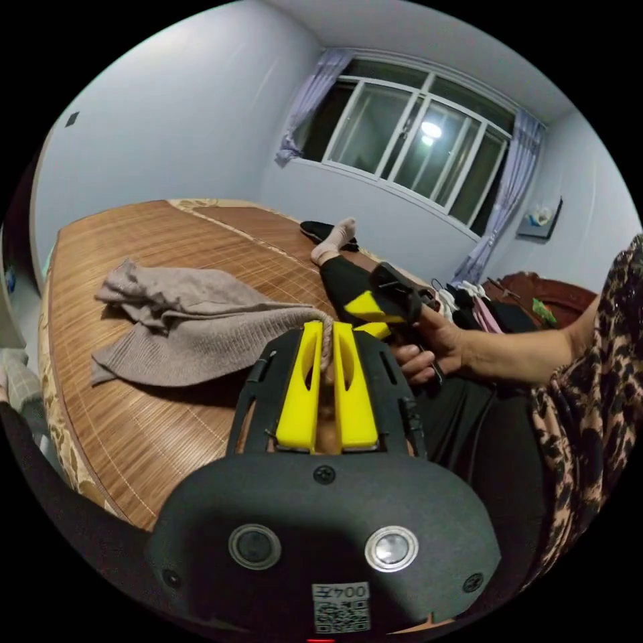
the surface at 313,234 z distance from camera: 3.9 ft
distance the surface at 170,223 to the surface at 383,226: 7.9 ft
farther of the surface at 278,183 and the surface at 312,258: The surface at 278,183
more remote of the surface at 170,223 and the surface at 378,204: The surface at 378,204
